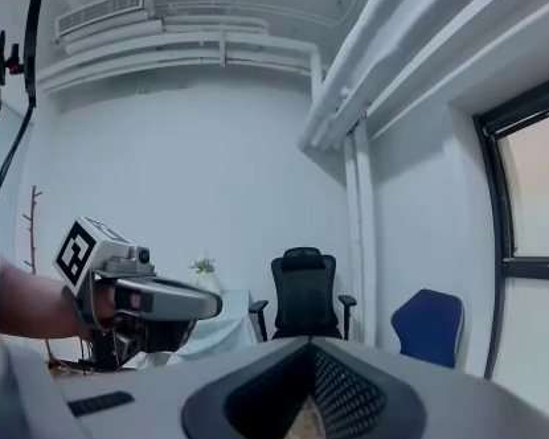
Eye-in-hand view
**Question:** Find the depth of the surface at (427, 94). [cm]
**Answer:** 89.0 cm

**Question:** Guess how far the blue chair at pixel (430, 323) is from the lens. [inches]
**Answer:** 26.0 in

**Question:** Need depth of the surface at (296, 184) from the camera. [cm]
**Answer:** 180.1 cm

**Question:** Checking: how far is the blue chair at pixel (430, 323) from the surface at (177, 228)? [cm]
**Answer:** 183.6 cm

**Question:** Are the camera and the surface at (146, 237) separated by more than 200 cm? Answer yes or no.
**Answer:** No

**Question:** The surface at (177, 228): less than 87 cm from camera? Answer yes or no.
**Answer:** No

